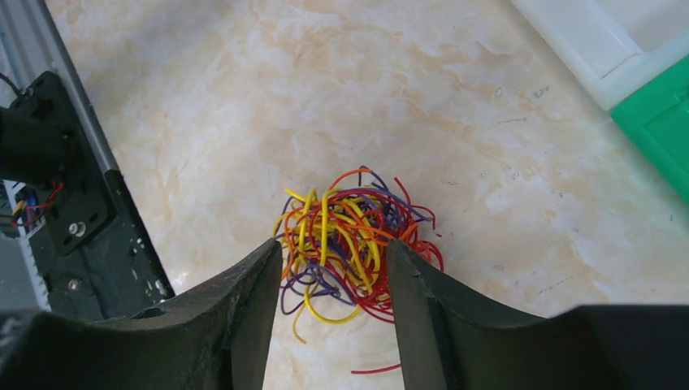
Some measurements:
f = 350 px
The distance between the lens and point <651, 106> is 171 millimetres.
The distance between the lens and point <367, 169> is 252 millimetres.
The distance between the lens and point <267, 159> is 282 millimetres.
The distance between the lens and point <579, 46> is 191 millimetres.
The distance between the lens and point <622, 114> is 182 millimetres.
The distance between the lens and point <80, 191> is 327 millimetres.
